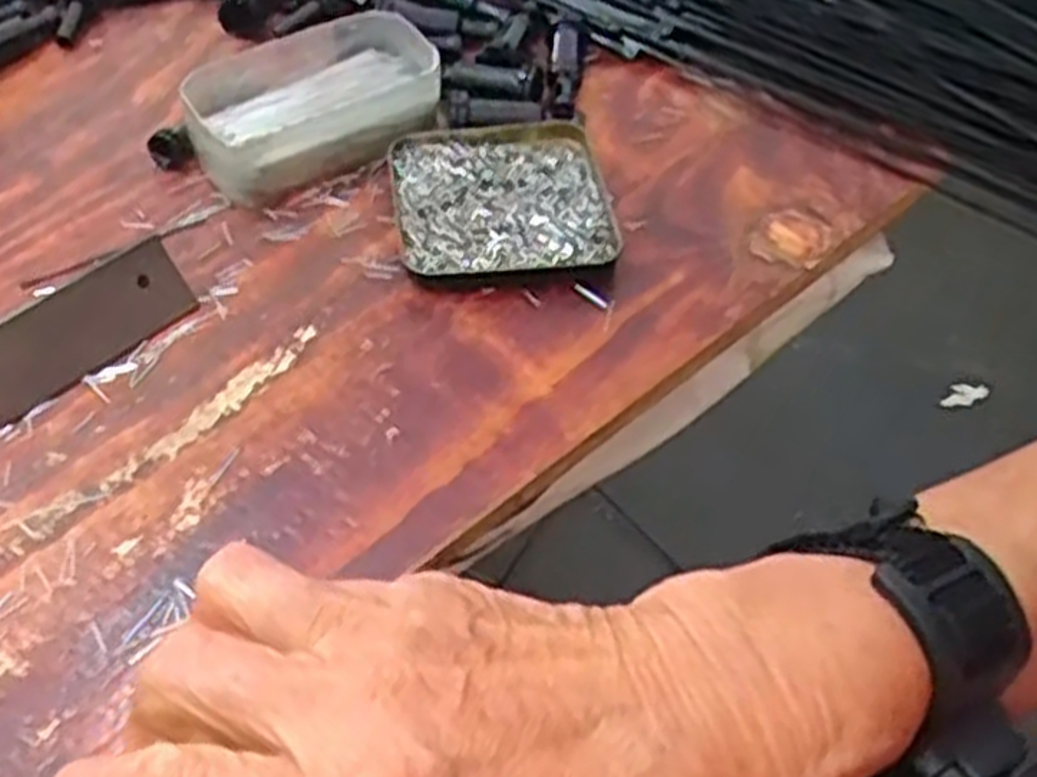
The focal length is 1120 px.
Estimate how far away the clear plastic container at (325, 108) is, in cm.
54.5
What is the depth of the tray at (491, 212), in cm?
50.6
